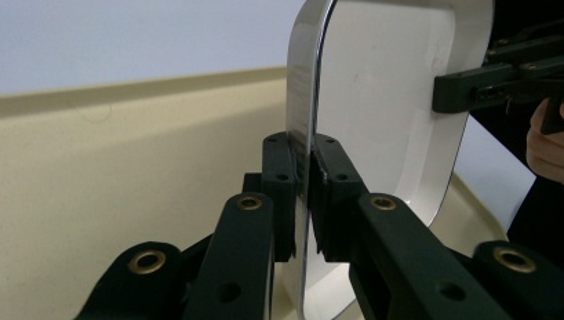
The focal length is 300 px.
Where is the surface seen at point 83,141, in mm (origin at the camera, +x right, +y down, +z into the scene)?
(-117, -11, 174)

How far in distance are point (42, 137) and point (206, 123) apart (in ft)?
0.322

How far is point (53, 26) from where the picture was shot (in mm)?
213

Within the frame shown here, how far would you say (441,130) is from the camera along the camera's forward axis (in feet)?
0.624

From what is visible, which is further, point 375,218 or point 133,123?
point 133,123

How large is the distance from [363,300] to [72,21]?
27.4 centimetres

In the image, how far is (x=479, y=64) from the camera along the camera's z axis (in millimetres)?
180

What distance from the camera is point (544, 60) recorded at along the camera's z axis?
0.623 feet

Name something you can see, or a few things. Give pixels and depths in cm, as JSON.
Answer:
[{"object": "plate", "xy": [392, 97], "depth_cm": 16.9}]

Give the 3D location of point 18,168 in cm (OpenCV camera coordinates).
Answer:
(-13.5, 0.5, 15.1)

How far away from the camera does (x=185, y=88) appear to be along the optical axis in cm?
22.8

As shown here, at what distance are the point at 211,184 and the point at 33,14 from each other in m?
0.180

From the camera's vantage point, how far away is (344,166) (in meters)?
0.090

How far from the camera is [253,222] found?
67 mm

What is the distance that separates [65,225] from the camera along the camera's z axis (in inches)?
5.76

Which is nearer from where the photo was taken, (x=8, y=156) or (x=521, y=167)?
(x=8, y=156)

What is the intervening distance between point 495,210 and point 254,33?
13.38 inches

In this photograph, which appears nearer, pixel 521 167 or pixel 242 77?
pixel 242 77
